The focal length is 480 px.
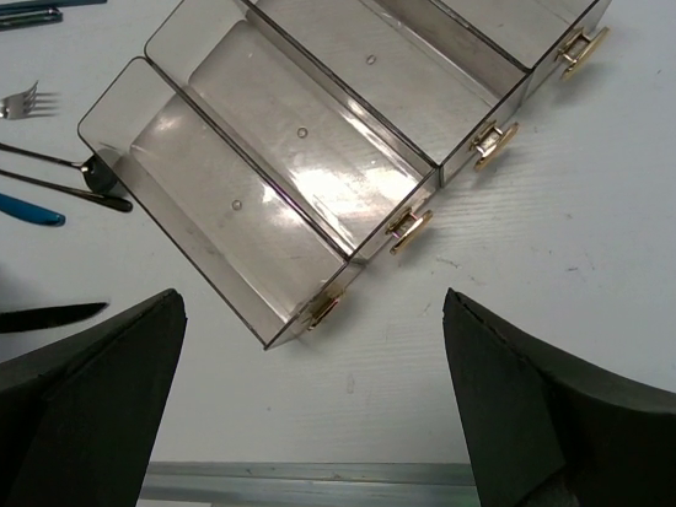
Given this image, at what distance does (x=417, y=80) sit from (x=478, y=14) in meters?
0.07

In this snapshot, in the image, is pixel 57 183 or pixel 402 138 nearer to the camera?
pixel 402 138

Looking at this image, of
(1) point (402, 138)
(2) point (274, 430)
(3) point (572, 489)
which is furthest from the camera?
(2) point (274, 430)

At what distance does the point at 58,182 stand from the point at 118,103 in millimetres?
113

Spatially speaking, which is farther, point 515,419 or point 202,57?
point 202,57

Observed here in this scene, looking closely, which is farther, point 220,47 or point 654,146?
point 220,47

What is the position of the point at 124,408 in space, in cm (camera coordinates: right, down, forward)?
(-4.7, 3.4, 10.6)

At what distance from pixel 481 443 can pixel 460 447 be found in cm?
25.0

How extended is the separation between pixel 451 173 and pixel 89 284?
319 mm

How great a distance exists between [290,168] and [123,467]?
29.9 cm

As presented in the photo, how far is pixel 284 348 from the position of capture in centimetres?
37.4

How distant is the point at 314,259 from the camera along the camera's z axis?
1.223 ft

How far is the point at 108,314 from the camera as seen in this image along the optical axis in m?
0.41

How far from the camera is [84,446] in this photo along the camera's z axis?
8.9 cm

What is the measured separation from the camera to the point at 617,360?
0.32m

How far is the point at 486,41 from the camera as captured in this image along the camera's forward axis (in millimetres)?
300

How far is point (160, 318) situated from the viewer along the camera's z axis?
127 millimetres

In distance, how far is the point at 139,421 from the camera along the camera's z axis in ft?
0.38

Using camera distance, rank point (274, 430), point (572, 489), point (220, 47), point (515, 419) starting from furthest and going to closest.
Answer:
point (220, 47)
point (274, 430)
point (515, 419)
point (572, 489)

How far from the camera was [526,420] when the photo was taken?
0.09 m

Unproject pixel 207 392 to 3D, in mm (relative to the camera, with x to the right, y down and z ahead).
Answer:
(-105, 111, 386)

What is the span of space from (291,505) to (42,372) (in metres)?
0.33

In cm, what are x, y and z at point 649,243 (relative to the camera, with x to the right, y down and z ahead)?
(20.9, -0.7, 32.2)
